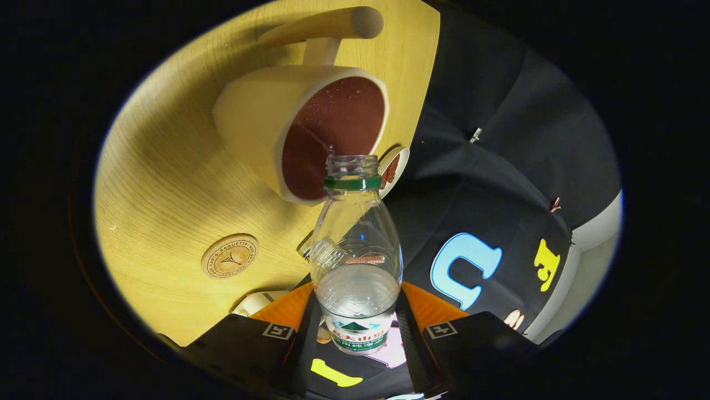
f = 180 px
[request] Please report the distance between the lens and point column 395, row 275. Round it.
[reply] 10 centimetres from the camera.
[request] round cork coaster visible? Reply YES or NO.
[reply] YES
[request] Tell me how much more distant point column 231, row 257 is than point column 222, row 165. Round it.
[reply] About 7 centimetres.
